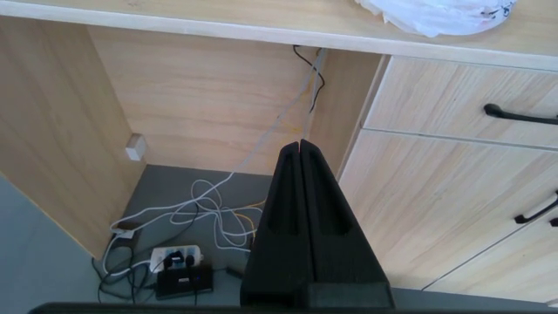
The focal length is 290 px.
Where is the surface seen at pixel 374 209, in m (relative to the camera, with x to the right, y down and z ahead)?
(0.206, 0.101, 0.622)

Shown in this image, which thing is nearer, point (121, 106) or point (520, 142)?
point (520, 142)

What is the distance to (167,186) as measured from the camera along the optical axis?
1.238 m

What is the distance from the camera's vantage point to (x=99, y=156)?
0.964 m

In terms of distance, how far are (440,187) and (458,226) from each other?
0.180 m

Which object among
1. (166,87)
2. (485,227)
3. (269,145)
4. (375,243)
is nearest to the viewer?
(485,227)

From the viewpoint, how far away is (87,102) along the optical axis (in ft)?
2.889

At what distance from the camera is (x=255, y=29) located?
338 millimetres

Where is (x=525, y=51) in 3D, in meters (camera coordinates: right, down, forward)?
(0.291, -0.132, 0.341)

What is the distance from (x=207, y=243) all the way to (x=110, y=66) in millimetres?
703

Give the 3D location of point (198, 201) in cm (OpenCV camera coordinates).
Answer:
(-33.8, 16.3, 120.3)

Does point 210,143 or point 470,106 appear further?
point 210,143

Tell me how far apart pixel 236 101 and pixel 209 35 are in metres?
0.664

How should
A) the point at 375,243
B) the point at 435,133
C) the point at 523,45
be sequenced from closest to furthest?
the point at 523,45 → the point at 435,133 → the point at 375,243

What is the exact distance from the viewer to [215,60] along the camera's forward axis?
89.1 centimetres

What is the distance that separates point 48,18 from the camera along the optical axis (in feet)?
1.137

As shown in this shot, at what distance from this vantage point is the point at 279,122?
1.065 meters

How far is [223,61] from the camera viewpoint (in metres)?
0.889

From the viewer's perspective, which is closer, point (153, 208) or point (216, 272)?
point (216, 272)

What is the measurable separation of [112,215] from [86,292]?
0.263m

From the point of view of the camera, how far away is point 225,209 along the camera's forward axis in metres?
1.193

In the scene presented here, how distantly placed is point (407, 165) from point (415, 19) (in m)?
0.246

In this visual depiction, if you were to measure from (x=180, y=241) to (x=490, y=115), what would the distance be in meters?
1.041
